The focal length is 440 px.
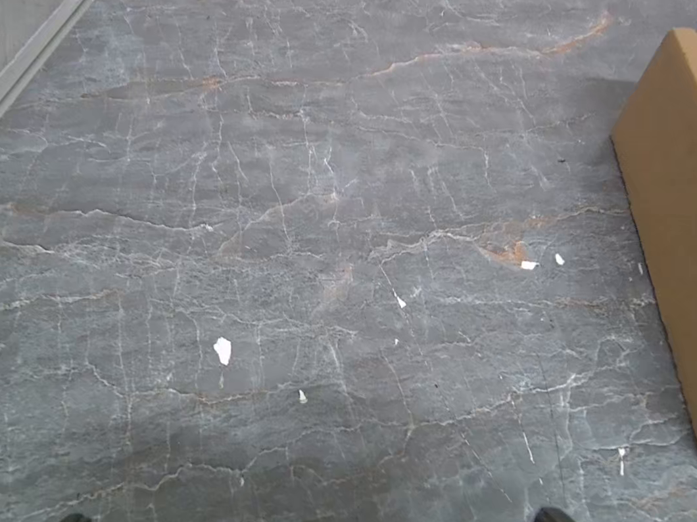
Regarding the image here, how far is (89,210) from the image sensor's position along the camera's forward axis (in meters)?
0.19

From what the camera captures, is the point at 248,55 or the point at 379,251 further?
the point at 248,55

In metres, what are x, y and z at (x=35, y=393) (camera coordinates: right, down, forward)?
(-0.110, 0.043, 0.143)

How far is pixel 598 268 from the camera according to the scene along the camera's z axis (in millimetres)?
196

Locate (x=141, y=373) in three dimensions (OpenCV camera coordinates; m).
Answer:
(-0.075, 0.038, 0.151)

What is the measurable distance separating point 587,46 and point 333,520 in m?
0.30

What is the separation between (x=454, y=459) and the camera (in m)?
0.14

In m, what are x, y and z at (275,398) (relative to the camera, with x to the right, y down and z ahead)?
(-0.026, 0.045, 0.151)

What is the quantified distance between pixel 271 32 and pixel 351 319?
0.20m

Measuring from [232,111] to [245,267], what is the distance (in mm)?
98

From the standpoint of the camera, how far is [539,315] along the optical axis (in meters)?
0.18

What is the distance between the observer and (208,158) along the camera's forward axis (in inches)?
8.50

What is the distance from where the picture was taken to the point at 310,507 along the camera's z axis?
0.13 m

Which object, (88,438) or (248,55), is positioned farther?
(248,55)

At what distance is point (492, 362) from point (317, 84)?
6.77 inches

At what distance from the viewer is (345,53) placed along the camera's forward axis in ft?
0.91

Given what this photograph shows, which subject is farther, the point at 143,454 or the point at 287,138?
the point at 287,138

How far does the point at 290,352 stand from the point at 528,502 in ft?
0.30

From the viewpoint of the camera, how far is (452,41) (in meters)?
0.29

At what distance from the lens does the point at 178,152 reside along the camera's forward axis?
0.22 m

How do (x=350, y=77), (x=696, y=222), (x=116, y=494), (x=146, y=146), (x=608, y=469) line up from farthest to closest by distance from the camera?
(x=350, y=77), (x=146, y=146), (x=696, y=222), (x=608, y=469), (x=116, y=494)

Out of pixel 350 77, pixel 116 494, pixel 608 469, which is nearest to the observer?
pixel 116 494

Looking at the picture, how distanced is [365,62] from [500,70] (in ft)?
0.26
